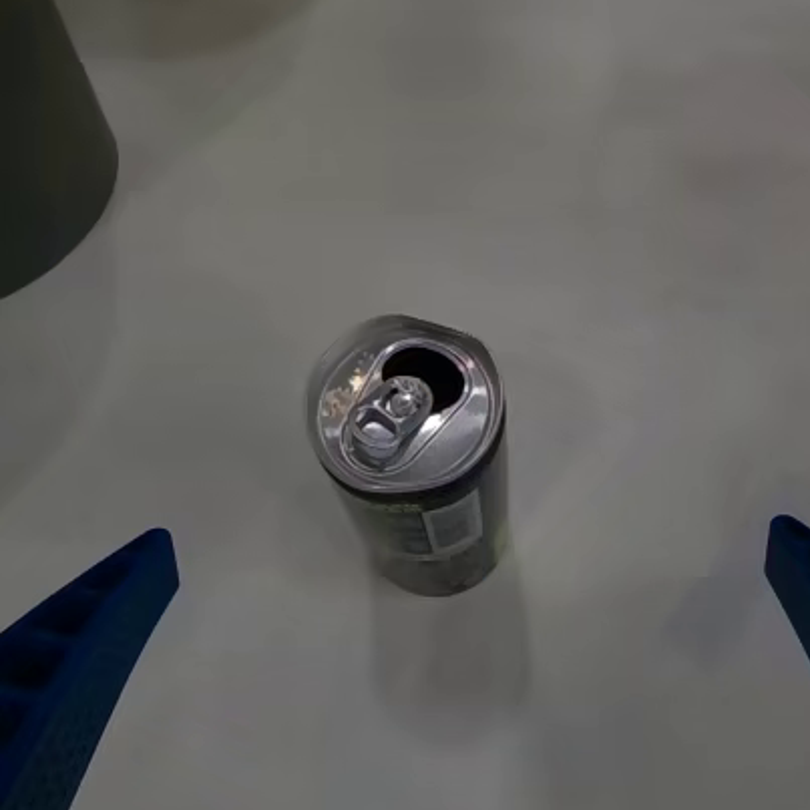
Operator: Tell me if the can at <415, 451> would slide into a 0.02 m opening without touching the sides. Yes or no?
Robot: no
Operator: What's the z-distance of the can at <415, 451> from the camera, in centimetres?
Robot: 20.2 cm
